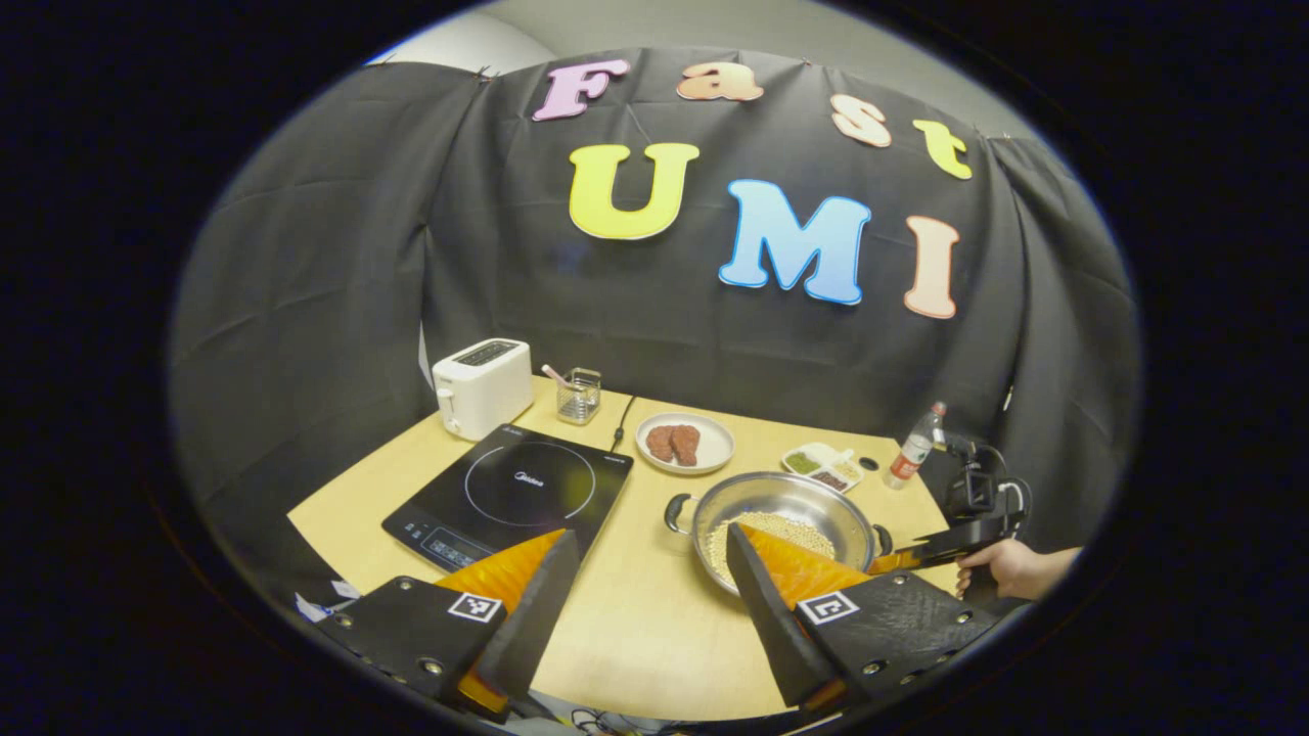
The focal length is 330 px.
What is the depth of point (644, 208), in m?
0.709
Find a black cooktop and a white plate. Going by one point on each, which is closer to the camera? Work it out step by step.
Black cooktop: pixel (529, 484), depth ≈ 45.5 cm
White plate: pixel (716, 448), depth ≈ 67.8 cm
Depths: 45.5 < 67.8
Answer: black cooktop
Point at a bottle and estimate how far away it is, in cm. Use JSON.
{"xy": [915, 448], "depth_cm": 51.7}
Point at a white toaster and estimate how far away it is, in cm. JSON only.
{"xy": [484, 374], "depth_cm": 57.0}
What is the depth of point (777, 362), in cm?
80.5
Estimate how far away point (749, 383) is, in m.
0.843
